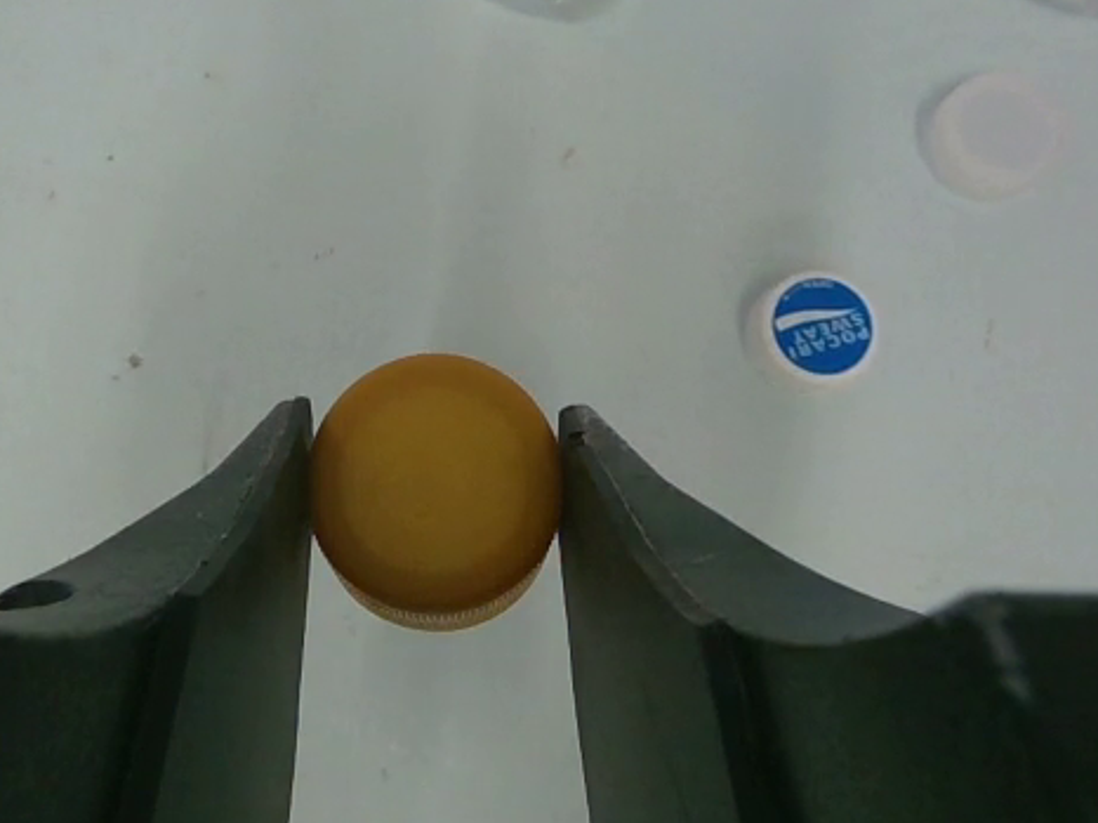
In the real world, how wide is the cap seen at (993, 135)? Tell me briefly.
About 3.7 cm, judging by the image.
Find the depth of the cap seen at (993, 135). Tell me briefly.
Its depth is about 24.4 cm.
